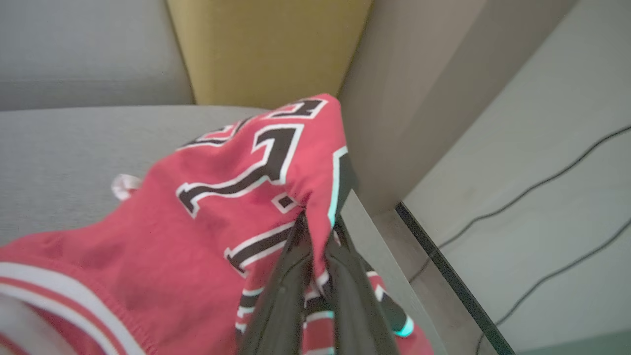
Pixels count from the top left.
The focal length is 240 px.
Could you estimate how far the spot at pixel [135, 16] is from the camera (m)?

0.507

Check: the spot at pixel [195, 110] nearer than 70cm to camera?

Yep.

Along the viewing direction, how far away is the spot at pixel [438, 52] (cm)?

40.6

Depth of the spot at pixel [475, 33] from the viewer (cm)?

38.9

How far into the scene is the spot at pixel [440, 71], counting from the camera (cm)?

42.4

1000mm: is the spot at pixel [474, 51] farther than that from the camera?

Nope.

